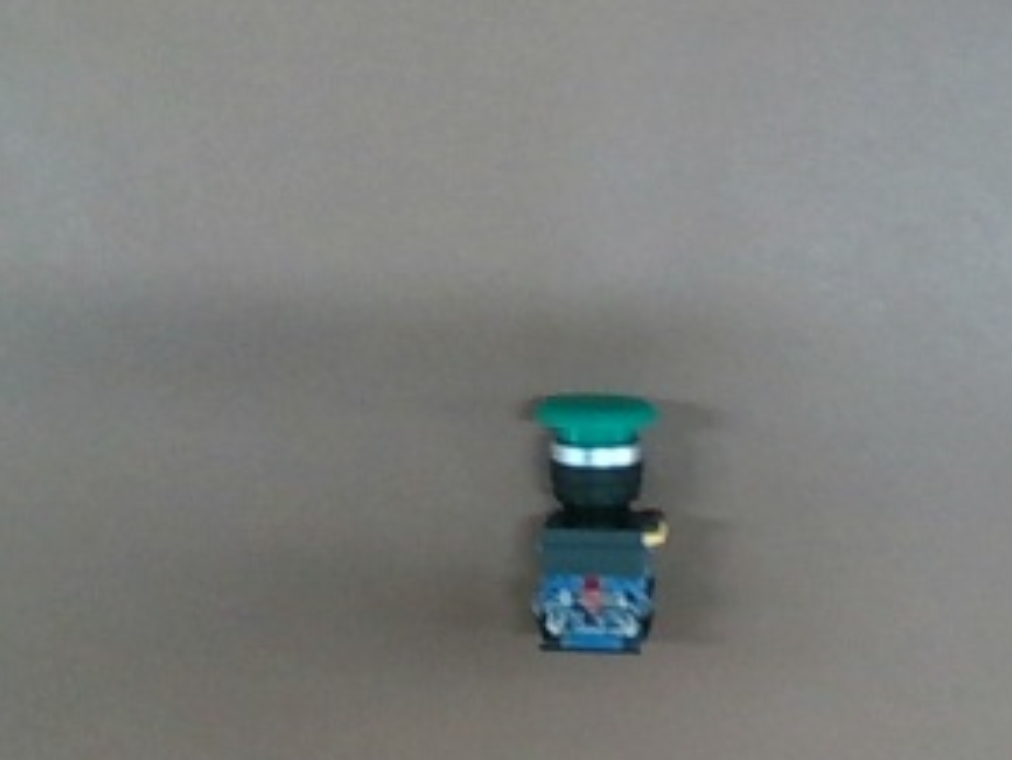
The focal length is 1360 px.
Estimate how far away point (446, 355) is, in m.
0.440
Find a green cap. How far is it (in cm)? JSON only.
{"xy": [586, 422], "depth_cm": 41.1}
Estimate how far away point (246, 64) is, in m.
0.432
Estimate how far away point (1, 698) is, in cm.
46.6
